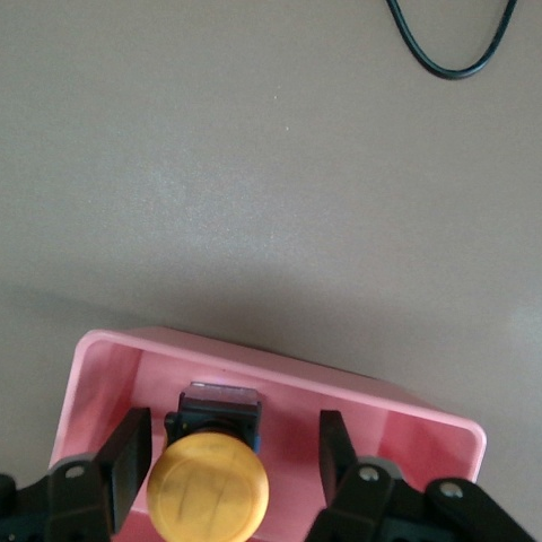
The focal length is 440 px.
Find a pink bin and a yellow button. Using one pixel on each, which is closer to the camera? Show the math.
Pink bin: at (140, 367), depth ≈ 21.1 cm
Yellow button: at (208, 491), depth ≈ 13.5 cm
Depths: 13.5 < 21.1
Closer: yellow button
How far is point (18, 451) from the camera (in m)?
0.211
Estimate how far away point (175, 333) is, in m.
0.194
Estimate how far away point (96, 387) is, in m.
0.162
